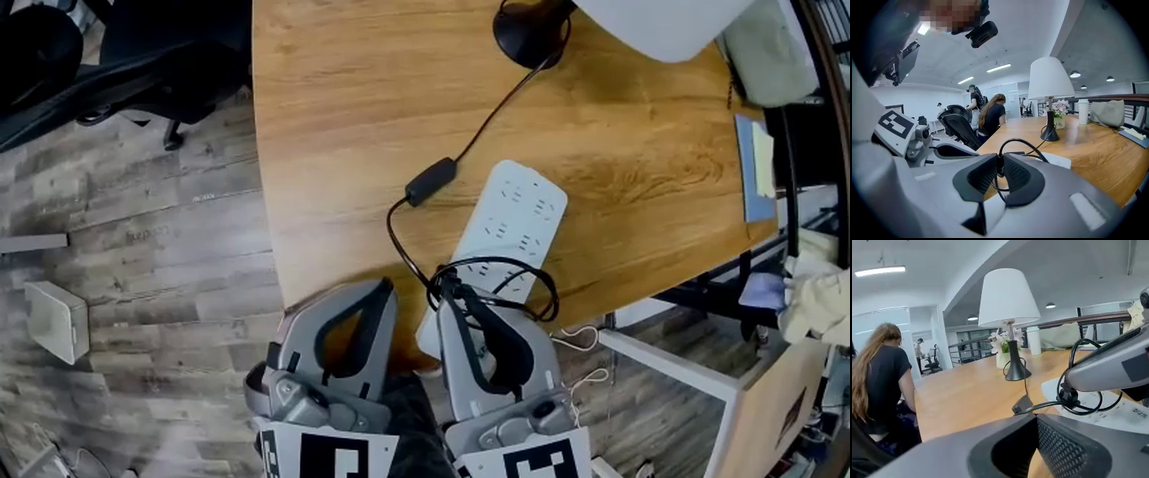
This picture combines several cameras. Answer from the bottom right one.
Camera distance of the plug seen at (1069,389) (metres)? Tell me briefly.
Depth: 0.11m.
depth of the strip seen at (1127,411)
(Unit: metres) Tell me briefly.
0.09m.
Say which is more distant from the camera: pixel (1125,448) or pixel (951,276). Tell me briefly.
Pixel (951,276).
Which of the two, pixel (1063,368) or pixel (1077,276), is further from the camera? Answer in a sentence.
Pixel (1077,276) is deeper.
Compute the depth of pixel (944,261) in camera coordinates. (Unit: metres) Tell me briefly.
Around 2.93m.
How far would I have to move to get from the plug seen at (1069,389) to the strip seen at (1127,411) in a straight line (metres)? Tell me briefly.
~0.11m
